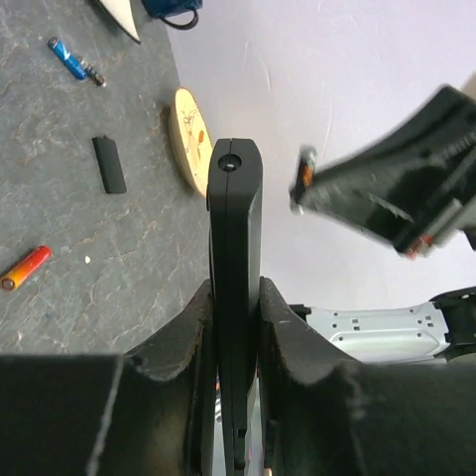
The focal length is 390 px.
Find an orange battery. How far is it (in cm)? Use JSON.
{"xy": [18, 275], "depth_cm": 23.9}
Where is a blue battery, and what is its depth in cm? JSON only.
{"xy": [56, 45], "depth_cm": 33.7}
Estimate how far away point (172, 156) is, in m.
0.606
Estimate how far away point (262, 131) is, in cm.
77.2
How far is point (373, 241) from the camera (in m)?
0.797
